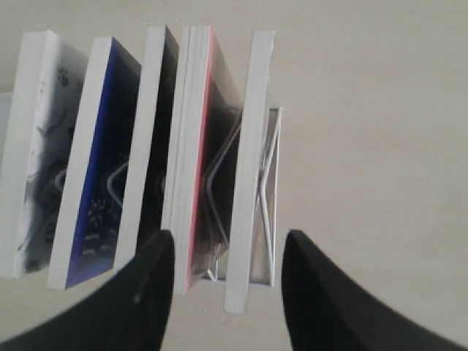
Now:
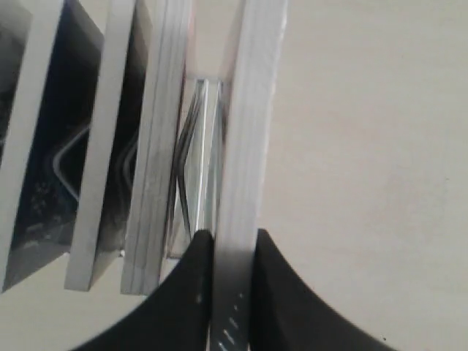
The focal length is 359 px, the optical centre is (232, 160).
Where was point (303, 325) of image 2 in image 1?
on the gripper
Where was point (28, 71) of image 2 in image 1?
[85, 108]
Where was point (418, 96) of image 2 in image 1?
out of view
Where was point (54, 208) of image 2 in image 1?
[110, 221]
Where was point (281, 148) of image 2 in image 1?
[328, 166]
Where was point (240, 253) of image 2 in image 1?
moved
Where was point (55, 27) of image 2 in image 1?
[105, 72]
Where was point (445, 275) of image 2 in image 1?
out of view
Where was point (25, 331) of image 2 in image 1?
hidden
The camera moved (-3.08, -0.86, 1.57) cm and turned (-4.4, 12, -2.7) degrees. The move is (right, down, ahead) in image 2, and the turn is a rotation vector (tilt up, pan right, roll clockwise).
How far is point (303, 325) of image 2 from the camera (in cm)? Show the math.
In image 1: it moves with the camera, so can't triangulate
Depth ≈ 6.7 cm
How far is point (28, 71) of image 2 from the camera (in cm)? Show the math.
In image 1: (85, 108)
Lens distortion: small
Without the rotation = (85, 108) rotated by (4.4, -12, 2.7) degrees = (-12, 62)
Parallax in x = -12 - 28 = -40 px
Pixels from centre = -12 - 232 = -244 px
Depth = (focal length · move right - pixels from centre · move ahead) / parallax = (359 · (-3.08) - (-244) · 1.57) / (-40) = (-1105.72 - (-383.08)) / (-40) = -722.64 / (-40) = 18.1 cm
